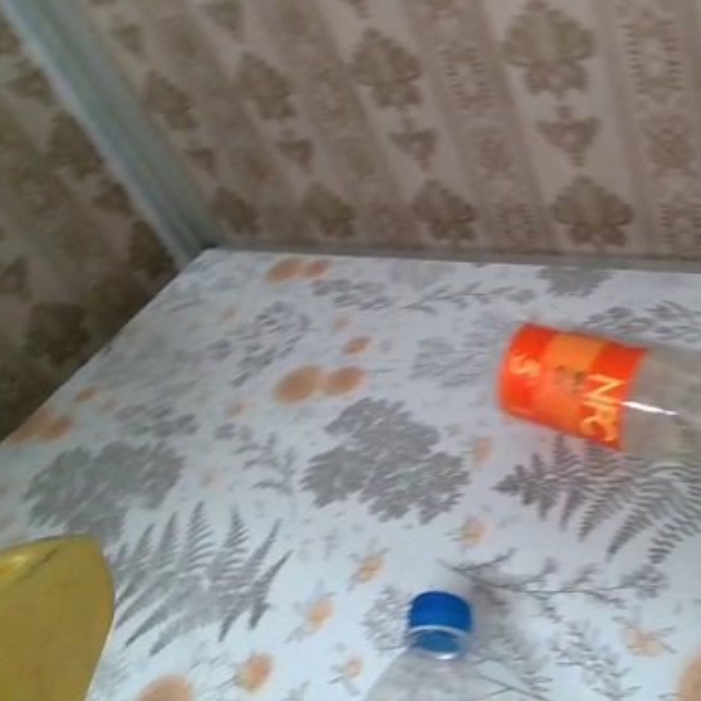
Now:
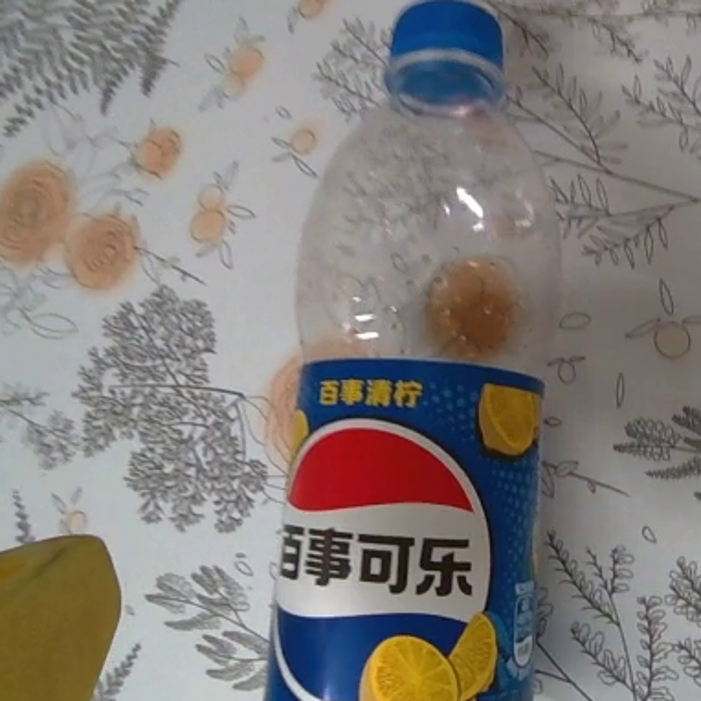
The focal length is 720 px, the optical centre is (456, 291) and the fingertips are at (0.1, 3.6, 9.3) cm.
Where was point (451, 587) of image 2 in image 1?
out of view
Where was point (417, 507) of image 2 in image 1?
out of view
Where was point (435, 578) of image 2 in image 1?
out of view
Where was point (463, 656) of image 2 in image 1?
out of view
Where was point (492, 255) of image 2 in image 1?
out of view
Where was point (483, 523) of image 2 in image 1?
out of view
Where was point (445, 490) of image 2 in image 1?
out of view
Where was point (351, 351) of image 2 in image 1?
out of view
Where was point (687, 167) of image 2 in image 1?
[586, 695]
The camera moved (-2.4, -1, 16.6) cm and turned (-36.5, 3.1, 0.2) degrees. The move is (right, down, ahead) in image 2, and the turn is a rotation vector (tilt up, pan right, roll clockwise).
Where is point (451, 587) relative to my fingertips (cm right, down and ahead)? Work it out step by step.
Match in image 1: out of view, so can't triangulate
Estimated depth ≈ 13.1 cm
Right of the camera = (x - centre x) * depth / focal length = (451 - 456) * 13.1 / 720 = -0.1 cm
Down from the camera = (y - centre y) * depth / focal length = (587 - 291) * 13.1 / 720 = 5.4 cm
From the fingertips = (right, down, depth) - fingertips = (-0.1, 5.4, 13.1) - (0.1, 3.6, 9.3) = (-0.2, 1.8, 3.8) cm
Between the fingers? no
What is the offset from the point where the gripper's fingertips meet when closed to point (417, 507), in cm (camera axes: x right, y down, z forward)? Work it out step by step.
Match in image 1: out of view, so can't triangulate
Estimated depth ≈ 13.3 cm
Right of the camera = (x - centre x) * depth / focal length = (417 - 456) * 13.3 / 720 = -0.7 cm
Down from the camera = (y - centre y) * depth / focal length = (507 - 291) * 13.3 / 720 = 4.0 cm
From the fingertips = (right, down, depth) - fingertips = (-0.7, 4.0, 13.3) - (0.1, 3.6, 9.3) = (-0.8, 0.4, 4.0) cm
Between the fingers? no
